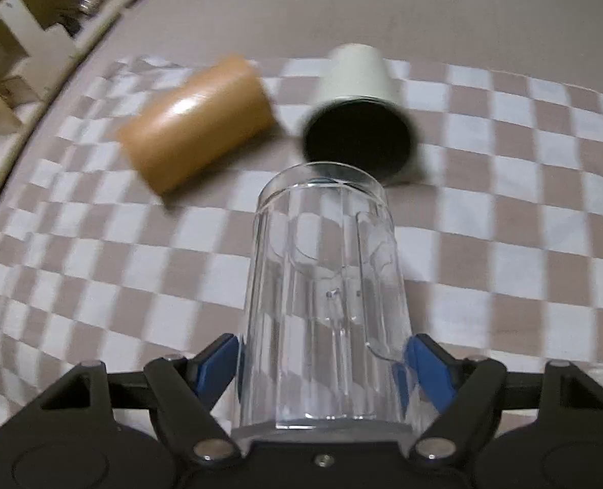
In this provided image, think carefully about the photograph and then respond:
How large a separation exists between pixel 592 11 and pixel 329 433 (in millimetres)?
787

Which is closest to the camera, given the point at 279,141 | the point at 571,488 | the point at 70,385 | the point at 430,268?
the point at 571,488

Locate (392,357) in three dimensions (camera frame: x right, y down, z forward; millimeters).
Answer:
(29, 36, 114)

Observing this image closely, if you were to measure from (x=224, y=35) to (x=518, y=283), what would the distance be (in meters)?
0.548

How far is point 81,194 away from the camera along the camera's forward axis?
0.348 meters

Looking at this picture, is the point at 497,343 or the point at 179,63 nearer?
the point at 497,343

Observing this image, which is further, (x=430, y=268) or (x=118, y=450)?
(x=430, y=268)

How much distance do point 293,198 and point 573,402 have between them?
4.72 inches

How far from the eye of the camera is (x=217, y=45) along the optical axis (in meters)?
0.521

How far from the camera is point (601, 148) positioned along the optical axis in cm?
24.5

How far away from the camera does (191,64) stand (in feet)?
1.669

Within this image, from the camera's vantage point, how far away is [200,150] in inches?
11.33

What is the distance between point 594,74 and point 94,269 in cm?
65.3

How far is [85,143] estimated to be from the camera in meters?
0.383

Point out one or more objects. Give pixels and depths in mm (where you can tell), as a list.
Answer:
- clear plastic cup (325, 280)
- checkered cloth (523, 250): 231 mm

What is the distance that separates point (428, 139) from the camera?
0.286 metres

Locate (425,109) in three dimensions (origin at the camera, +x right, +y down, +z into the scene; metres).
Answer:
(0.105, -0.117, 0.299)

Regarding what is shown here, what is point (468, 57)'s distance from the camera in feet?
1.408
